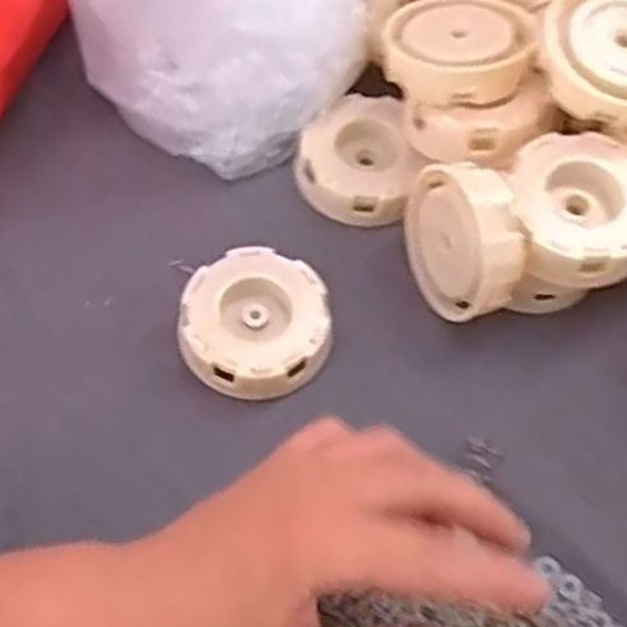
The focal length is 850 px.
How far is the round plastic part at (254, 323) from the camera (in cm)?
38.0
